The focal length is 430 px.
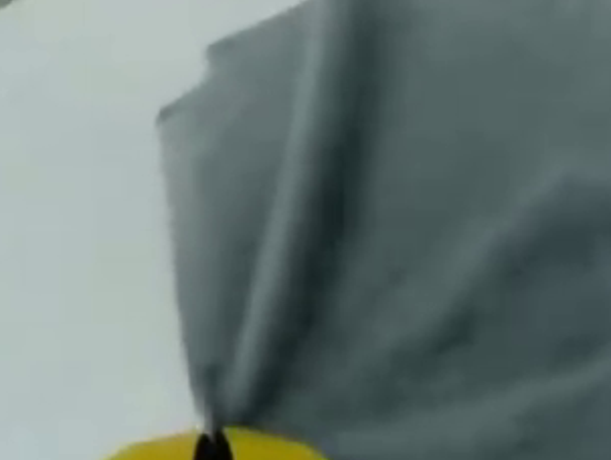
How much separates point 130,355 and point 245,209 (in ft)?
0.231

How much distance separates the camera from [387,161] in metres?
0.158

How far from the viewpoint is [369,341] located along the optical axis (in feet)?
0.430

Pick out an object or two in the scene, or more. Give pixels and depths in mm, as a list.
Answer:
- white table (7, 284): 180 mm
- grey towel (512, 223): 136 mm

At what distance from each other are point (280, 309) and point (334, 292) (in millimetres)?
19

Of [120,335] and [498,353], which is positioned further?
[120,335]

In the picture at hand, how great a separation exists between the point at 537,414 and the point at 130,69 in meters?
0.310

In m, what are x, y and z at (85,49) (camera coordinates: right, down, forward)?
(-0.191, -0.170, 0.333)

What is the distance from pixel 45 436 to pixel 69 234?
0.102 m

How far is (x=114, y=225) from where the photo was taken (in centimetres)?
18.6

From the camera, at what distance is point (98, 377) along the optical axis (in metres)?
0.140

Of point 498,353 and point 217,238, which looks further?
point 217,238

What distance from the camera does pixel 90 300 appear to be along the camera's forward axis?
0.534 ft

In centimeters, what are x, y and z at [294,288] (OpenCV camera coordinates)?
(-0.3, 1.9, 13.9)

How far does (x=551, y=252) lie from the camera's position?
0.431ft

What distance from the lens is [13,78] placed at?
1.171ft

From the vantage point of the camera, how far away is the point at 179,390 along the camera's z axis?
13.3 centimetres

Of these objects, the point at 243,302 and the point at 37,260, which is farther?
the point at 37,260
